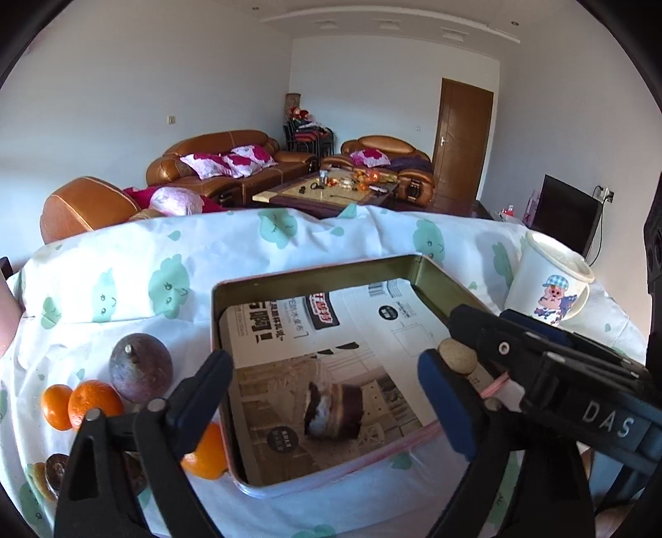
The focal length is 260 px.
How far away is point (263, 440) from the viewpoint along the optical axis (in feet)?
0.422

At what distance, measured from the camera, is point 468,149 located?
321.8 centimetres

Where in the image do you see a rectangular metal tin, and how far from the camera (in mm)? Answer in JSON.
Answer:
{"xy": [319, 286], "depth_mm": 224}

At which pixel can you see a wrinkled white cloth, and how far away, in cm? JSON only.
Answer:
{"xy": [124, 265], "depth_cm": 20.7}

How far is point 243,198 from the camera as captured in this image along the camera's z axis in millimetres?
2095

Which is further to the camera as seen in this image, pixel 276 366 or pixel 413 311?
pixel 413 311

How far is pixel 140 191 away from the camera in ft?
3.499

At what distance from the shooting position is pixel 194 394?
74 mm

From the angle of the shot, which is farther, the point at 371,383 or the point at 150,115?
the point at 150,115

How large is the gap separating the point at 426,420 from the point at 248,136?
11.471ft

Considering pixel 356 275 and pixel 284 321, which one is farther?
pixel 356 275

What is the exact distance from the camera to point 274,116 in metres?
3.459

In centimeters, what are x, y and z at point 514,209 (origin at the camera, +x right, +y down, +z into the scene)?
(231.3, -89.3, 233.7)

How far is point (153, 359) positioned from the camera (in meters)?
0.130

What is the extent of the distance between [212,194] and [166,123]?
1245mm

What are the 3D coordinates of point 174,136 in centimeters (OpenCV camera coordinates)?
(-159.4, -156.8, 202.2)

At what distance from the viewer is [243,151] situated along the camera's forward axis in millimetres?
2512

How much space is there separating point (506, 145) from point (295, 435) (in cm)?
404.0

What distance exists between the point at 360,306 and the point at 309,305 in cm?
4.8
